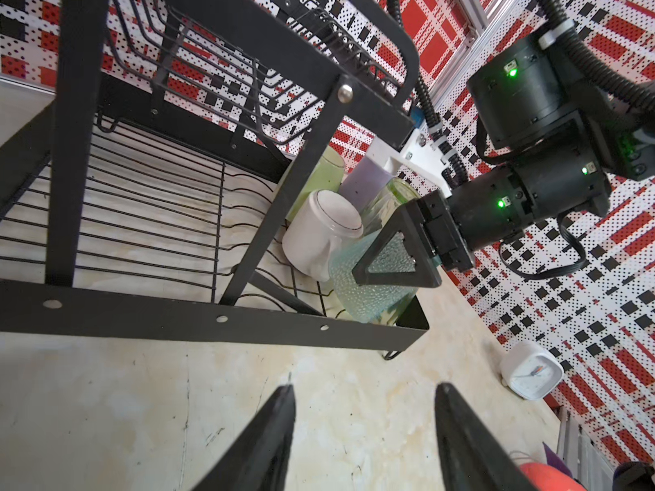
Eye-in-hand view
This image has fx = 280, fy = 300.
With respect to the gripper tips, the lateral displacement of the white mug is 1.6 inches left.
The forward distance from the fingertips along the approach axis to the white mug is 9.4 inches.
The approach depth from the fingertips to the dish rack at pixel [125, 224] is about 7.3 inches.
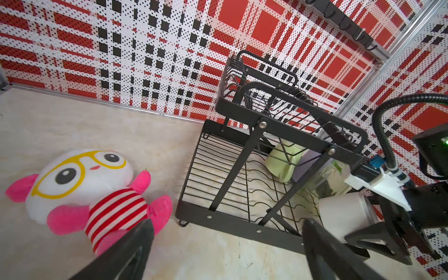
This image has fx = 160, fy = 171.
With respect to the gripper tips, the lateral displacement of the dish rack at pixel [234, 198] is 0.7 inches right.
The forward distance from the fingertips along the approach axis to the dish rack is 8.4 inches.
